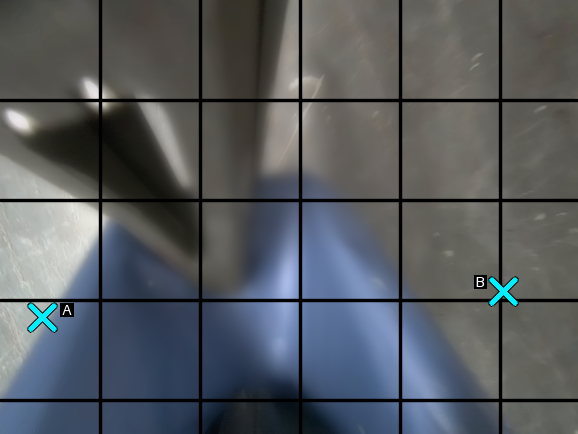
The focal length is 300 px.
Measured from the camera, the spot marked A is 21.7 cm away.
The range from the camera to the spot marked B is 24.5 cm.
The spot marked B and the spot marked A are 35.9 cm apart.
